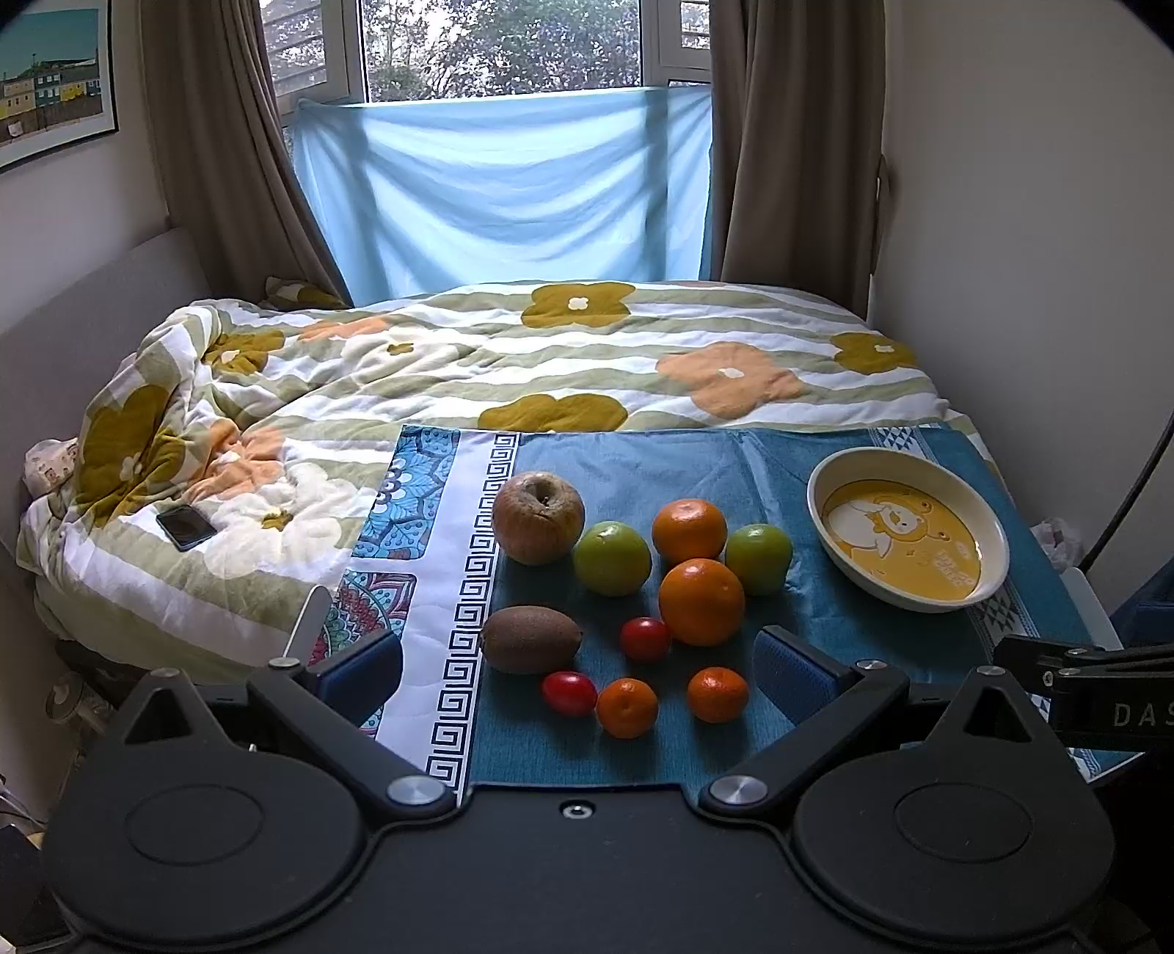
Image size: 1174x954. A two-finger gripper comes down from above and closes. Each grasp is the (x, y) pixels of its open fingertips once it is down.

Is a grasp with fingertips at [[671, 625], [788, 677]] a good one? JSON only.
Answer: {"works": false, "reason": "finger_hits_object"}

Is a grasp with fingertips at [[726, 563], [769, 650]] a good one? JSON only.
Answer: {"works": false, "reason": "slips"}

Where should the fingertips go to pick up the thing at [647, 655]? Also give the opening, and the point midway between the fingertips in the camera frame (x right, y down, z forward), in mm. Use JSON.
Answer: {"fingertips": [[641, 591], [751, 647]], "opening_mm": 89, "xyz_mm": [81, 76, 366]}

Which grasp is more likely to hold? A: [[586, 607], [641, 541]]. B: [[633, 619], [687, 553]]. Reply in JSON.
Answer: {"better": "A", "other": "misses"}

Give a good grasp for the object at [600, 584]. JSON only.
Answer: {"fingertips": [[561, 572], [664, 572]]}

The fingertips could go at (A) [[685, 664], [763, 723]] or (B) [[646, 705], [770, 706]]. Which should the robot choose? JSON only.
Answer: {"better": "A", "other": "blocked"}

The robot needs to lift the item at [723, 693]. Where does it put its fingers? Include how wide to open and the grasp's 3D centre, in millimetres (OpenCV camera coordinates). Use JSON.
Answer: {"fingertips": [[671, 690], [757, 716]], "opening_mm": 60, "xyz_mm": [88, 125, 329]}

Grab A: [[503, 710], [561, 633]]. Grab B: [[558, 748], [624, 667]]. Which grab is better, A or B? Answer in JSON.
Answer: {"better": "B", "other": "misses"}

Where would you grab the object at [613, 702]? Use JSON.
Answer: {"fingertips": [[588, 749], [608, 677]]}

